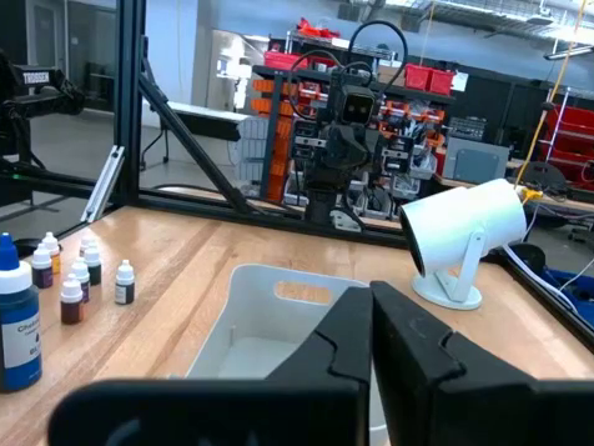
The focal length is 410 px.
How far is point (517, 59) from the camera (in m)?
4.55
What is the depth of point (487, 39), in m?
4.51
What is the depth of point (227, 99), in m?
4.69
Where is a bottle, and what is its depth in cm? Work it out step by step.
Position in the image: (10, 295)
Opposite edges: (5, 232), (13, 390)
Span in the image = sqrt((13 - 5)^2 + (390 - 232)^2) = 158 px
Physical span ≈ 11.9 cm
Depth = focal length * physical span / span in the image = 410 * 11.9 / 158 = 30.9 cm
